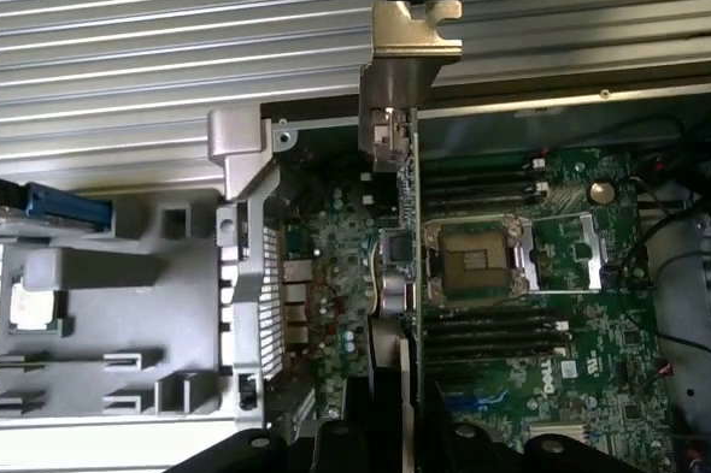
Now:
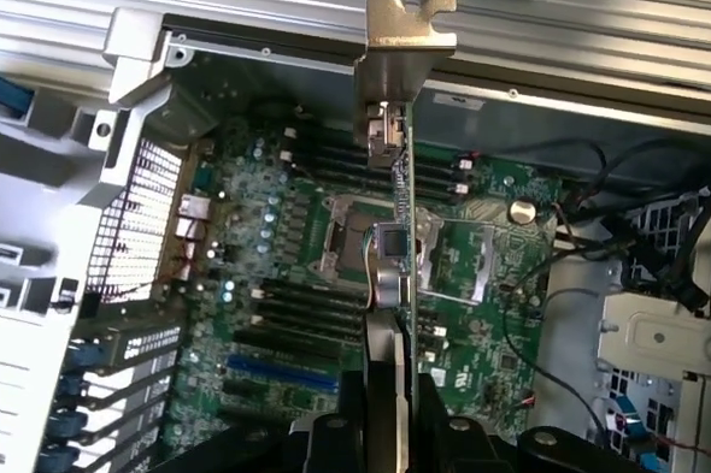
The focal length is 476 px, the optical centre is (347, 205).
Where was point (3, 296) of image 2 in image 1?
[134, 403]
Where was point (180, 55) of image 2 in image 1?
[284, 139]
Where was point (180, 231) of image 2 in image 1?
[291, 298]
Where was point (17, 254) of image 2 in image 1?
[136, 360]
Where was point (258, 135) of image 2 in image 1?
[333, 187]
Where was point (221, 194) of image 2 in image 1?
[316, 252]
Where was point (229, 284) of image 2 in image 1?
[348, 334]
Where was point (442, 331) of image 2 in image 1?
[565, 324]
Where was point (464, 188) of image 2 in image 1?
[544, 185]
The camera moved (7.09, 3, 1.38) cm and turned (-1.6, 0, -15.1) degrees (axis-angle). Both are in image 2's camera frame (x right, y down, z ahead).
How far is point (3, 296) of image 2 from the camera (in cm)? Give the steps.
In image 1: (134, 403)
Lens distortion: small
With the camera's turn undone = (134, 403) rotated by (1.6, 0, 15.1) degrees = (94, 326)
Parallax in x = 94 - 3 = 91 px
Pixels from centre = 94 - 347 = -253 px
Depth = (focal length * move right - pixels from centre * move ahead) / parallax = (476 * 7.09 - (-253) * 1.38) / 91 = (3374.84 - (-349.14)) / 91 = 3723.98 / 91 = 40.9 cm
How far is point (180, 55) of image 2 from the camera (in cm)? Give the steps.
In image 1: (284, 139)
Lens distortion: small
With the camera's turn undone = (284, 139) rotated by (1.6, 0, 15.1) degrees = (305, 111)
Parallax in x = 305 - 180 = 125 px
Pixels from centre = 305 - 347 = -42 px
Depth = (focal length * move right - pixels from centre * move ahead) / parallax = (476 * 7.09 - (-42) * 1.38) / 125 = (3374.84 - (-57.96)) / 125 = 3432.8 / 125 = 27.5 cm
